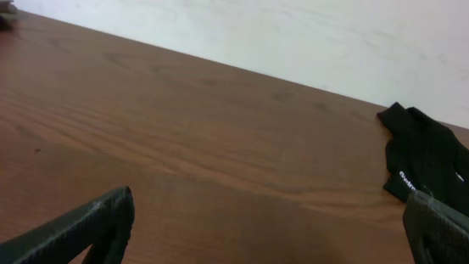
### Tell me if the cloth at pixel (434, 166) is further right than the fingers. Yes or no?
yes

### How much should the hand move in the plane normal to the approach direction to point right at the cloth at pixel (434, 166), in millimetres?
258 mm right, then 188 mm down.

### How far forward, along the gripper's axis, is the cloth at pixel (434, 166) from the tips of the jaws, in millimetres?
284 mm forward.

